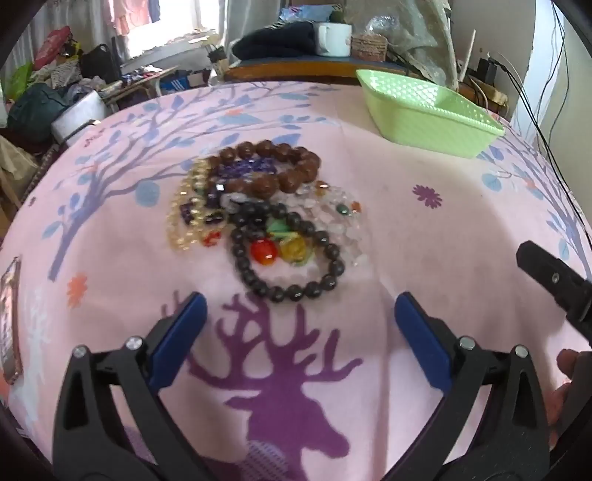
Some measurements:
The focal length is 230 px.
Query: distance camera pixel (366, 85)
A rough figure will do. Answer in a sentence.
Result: The depth of pixel (366, 85) is 193 mm.
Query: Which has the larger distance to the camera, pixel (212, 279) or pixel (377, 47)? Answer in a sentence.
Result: Measured from the camera, the farther of pixel (212, 279) and pixel (377, 47) is pixel (377, 47).
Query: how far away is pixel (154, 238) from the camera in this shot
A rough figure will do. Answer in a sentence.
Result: The camera is separated from pixel (154, 238) by 141 mm.
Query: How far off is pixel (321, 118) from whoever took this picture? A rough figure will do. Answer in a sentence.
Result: In camera coordinates, pixel (321, 118) has a depth of 246 mm.
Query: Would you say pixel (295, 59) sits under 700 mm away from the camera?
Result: yes
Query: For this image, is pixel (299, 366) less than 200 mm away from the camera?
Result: yes
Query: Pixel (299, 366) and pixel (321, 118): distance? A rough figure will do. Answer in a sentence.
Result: The distance of pixel (299, 366) from pixel (321, 118) is about 251 mm.
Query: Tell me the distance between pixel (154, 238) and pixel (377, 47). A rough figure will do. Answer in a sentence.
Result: distance from pixel (154, 238) to pixel (377, 47) is roughly 532 mm
